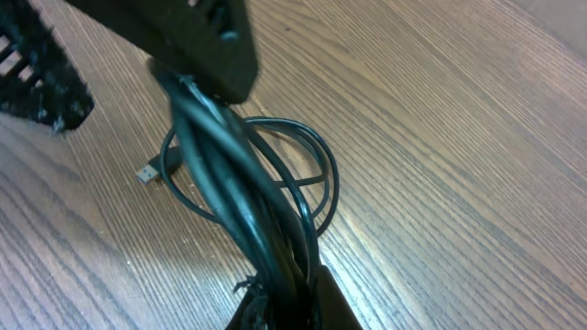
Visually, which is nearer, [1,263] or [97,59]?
[1,263]

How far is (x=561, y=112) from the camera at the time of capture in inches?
13.77

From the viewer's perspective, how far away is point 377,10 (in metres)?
0.392

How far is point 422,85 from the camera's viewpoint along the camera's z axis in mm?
347

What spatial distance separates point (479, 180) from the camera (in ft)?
1.000

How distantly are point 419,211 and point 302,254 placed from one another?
0.230m

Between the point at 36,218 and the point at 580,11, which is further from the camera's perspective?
the point at 580,11

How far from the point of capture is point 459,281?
26.4 centimetres

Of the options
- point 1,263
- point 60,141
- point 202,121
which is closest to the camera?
point 202,121

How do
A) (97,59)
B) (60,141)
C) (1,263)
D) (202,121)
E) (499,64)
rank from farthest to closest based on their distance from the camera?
(499,64), (97,59), (60,141), (1,263), (202,121)

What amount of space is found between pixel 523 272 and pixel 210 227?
26.1 centimetres

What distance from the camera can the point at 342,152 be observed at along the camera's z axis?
1.002ft

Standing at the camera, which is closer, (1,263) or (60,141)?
(1,263)

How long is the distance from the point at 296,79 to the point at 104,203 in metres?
0.204

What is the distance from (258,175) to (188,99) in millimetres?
23

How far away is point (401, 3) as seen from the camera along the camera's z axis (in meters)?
0.401

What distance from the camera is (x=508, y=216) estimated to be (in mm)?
292

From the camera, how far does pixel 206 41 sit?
0.063 meters

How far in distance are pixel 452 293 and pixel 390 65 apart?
232 millimetres

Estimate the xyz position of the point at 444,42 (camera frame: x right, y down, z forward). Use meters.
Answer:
(0.177, -0.143, 0.379)

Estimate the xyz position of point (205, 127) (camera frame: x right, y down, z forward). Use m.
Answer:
(-0.019, -0.008, 0.073)

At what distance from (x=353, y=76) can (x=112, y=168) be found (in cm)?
24.1

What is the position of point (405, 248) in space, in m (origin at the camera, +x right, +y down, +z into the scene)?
(0.092, 0.068, 0.272)
